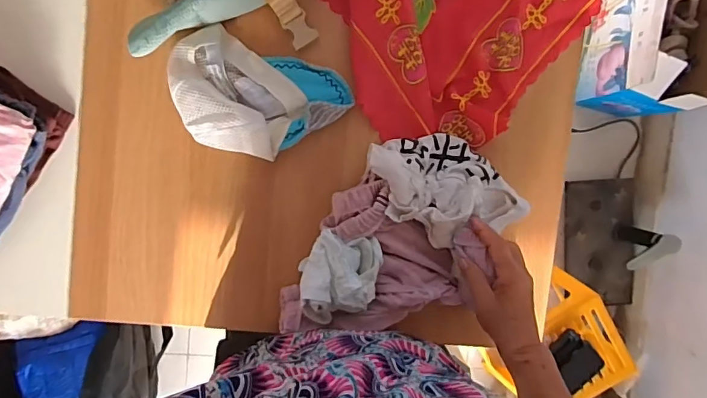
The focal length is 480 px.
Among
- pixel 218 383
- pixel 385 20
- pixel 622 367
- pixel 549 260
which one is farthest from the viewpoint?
pixel 622 367

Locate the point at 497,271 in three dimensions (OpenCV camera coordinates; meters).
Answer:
(0.158, 0.079, 0.523)

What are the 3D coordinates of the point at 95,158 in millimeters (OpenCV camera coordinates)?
(-305, -47, 567)

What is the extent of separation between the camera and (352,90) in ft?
1.903

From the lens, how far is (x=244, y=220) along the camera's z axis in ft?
1.924

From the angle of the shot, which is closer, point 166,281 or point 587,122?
point 166,281

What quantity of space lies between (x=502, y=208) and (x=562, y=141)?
0.131 metres

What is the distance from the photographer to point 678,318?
123.0 cm

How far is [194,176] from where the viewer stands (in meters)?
0.577

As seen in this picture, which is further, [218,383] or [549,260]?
[549,260]

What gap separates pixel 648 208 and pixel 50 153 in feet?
4.805

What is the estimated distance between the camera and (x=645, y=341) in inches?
53.18

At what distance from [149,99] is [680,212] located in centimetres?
125.7

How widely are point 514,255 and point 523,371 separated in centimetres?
12.0

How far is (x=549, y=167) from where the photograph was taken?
618 millimetres

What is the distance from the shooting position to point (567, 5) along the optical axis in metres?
0.605

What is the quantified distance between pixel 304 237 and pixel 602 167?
3.835ft

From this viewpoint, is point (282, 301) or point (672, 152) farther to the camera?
point (672, 152)

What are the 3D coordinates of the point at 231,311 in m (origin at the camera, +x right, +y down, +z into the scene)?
(-0.152, 0.140, 0.598)

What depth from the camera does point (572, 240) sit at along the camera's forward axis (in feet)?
4.542

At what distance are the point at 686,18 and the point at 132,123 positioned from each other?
128.7 centimetres

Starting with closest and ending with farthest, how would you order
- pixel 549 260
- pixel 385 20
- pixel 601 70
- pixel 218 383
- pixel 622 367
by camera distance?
pixel 218 383 < pixel 385 20 < pixel 549 260 < pixel 622 367 < pixel 601 70

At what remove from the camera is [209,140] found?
548mm
